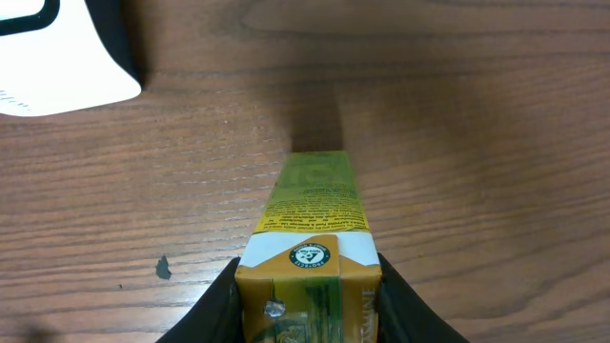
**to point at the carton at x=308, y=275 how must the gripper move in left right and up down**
0.002 m to the right, 0.022 m up

